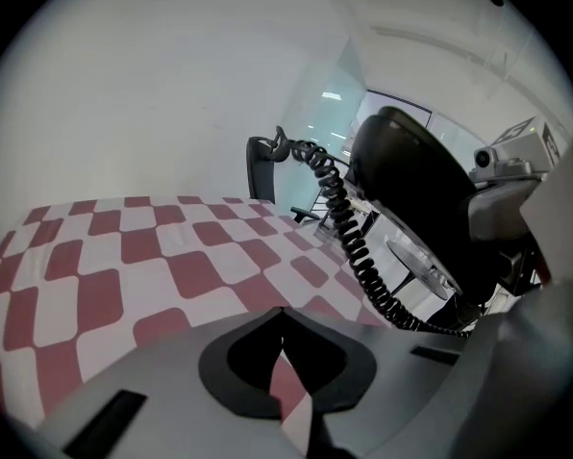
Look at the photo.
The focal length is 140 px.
> Give the depth of the spot at (265,304) relative to the camera. Give it in centimeters. Return JSON.
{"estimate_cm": 19.5}
> Judge whether the spot at (336,267) lies more than 20 centimeters away from the camera. Return JSON.
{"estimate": true}
> Camera distance of the spot at (361,182) (centimeters)? Return JSON.
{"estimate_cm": 8.4}
> distance from camera to the spot at (207,194) (centimeters)? Return JSON.
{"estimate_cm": 94.7}
